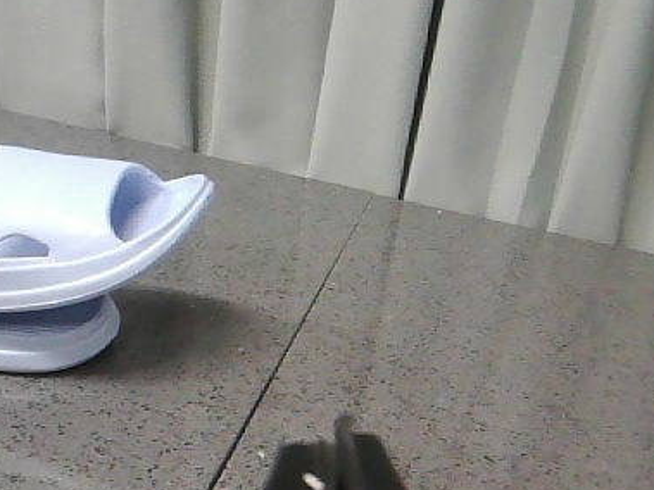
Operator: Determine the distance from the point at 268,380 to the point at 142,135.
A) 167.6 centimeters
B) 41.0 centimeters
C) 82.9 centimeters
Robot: B
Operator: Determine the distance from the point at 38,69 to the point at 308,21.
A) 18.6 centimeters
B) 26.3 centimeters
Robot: B
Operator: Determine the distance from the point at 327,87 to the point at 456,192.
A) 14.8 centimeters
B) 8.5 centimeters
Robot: A
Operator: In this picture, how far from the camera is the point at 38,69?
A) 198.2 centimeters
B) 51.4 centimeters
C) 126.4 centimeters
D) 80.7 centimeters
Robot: D
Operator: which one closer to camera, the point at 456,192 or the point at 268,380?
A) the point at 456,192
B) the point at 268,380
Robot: B
